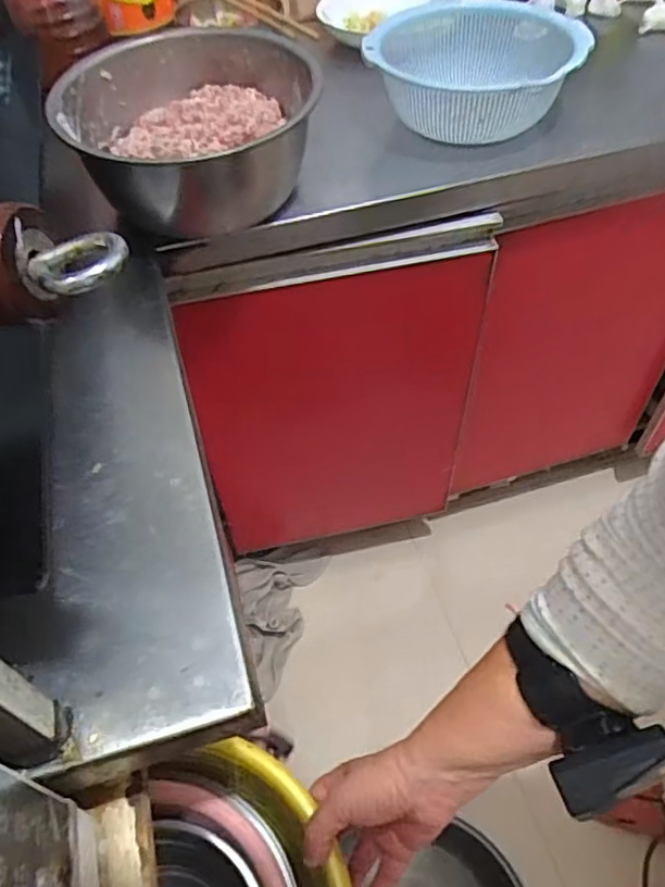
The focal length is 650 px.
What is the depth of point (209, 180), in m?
0.598
